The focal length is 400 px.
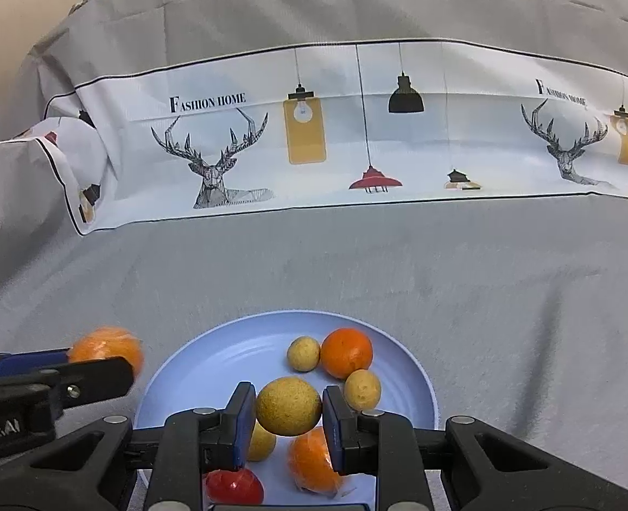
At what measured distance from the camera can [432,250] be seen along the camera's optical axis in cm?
44.6

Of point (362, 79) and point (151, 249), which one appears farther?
point (362, 79)

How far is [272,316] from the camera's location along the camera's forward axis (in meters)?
0.329

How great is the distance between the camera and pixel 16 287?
413mm

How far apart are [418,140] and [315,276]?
0.348 m

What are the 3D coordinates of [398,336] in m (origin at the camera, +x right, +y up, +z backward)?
(0.072, -0.067, -0.336)

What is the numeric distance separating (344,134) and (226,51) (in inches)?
9.55

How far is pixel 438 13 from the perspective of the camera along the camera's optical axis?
0.567m

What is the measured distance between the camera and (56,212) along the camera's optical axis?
19.82 inches

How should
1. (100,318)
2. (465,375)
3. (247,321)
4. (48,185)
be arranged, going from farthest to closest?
(48,185), (100,318), (247,321), (465,375)

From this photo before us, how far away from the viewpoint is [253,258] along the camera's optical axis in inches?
18.17

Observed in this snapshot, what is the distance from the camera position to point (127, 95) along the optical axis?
0.609 m

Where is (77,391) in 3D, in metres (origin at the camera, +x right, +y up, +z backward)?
(-0.098, -0.054, -0.141)

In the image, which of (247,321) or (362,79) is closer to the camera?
(247,321)

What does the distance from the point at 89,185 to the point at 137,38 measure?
277mm

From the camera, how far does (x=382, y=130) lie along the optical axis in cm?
63.8

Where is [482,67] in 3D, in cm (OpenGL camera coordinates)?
(27.8, 31.5, -58.1)

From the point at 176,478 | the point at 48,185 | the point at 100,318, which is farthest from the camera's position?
the point at 48,185

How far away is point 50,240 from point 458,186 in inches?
24.00

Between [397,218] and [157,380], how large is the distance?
35.7 centimetres

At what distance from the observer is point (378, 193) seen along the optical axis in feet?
1.950

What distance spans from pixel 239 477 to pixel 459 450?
16.5 centimetres

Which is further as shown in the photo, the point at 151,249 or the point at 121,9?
the point at 121,9
